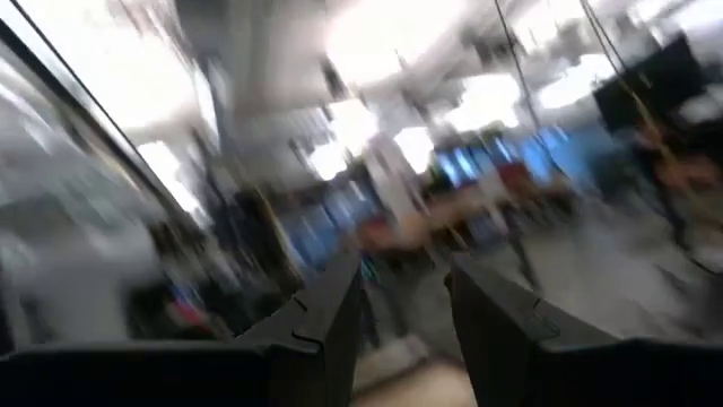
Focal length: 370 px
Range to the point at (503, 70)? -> 11.8 ft.
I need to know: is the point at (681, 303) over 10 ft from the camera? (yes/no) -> No.
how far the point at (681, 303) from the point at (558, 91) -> 6.8 ft.
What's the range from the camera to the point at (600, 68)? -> 10.5 ft.
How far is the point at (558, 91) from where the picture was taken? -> 11.0 ft.
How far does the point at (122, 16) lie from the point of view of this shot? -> 8.0 ft.
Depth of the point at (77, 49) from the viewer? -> 8.1 ft.
